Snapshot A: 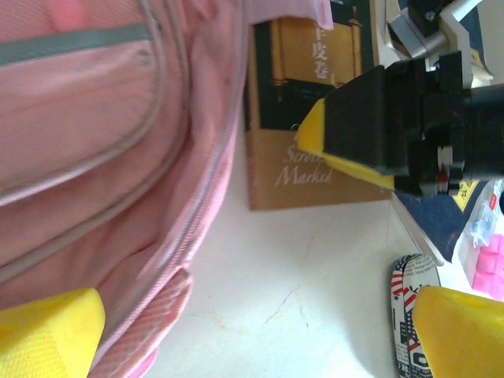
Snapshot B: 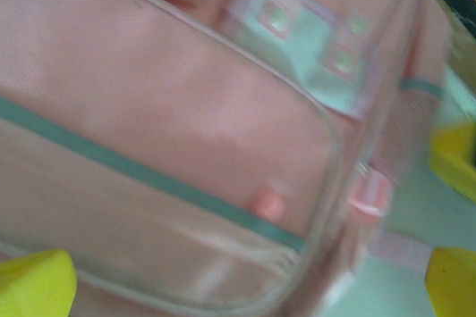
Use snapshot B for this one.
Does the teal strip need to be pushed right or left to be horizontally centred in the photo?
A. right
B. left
B

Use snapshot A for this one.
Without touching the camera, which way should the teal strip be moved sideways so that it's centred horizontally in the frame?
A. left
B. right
B

